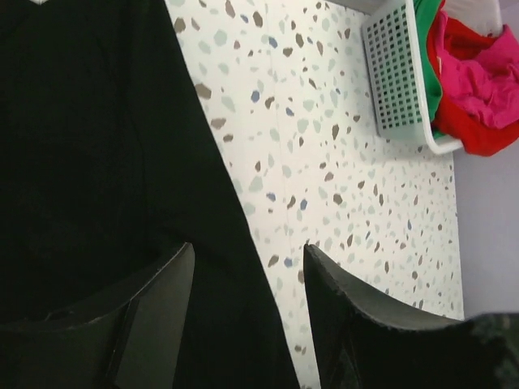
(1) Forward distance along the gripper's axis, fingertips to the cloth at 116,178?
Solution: About 0.125m, forward only.
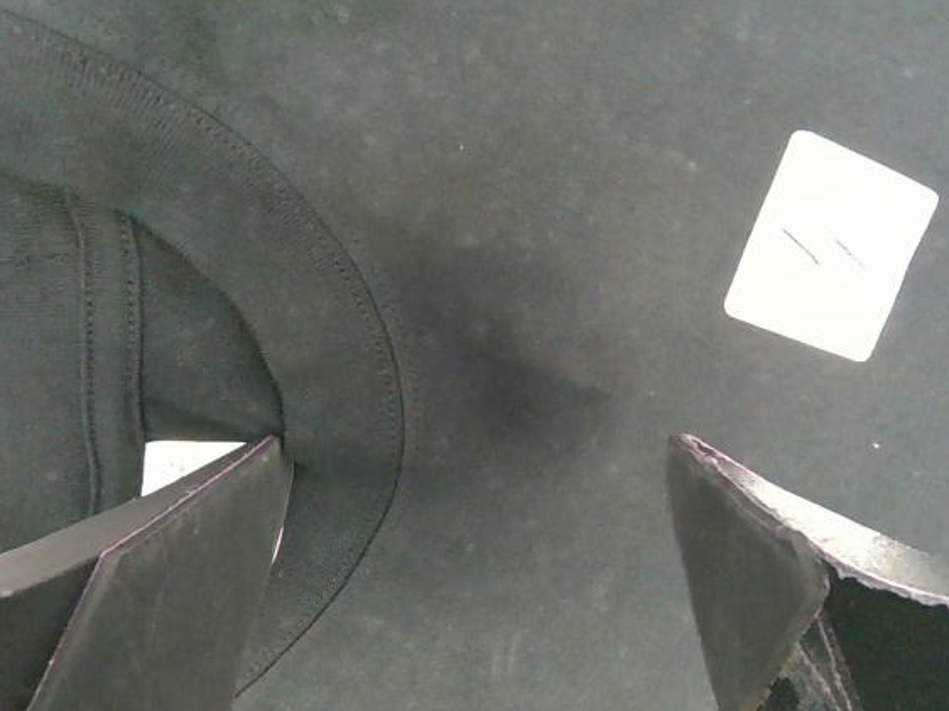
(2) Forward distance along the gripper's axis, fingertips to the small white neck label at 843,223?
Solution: About 0.056m, forward only.
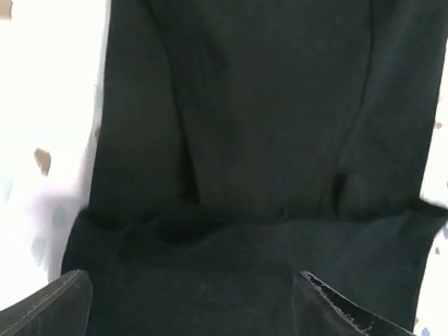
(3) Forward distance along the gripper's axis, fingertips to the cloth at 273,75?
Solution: About 0.134m, forward only.
